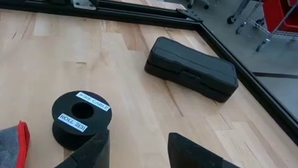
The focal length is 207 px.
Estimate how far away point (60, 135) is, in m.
0.229
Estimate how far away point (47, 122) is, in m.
0.255
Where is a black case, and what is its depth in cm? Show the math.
Pixel: (191, 69)
Opposite edges: (150, 51), (236, 87)
Size in pixels = sqrt((236 - 150)^2 + (87 - 51)^2) = 93 px
Physical size ≈ 15.4 cm
Depth = focal length * physical size / size in pixels = 207 * 15.4 / 93 = 34.3 cm
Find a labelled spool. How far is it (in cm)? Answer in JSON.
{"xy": [81, 119], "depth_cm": 22.8}
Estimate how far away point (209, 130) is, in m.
0.308
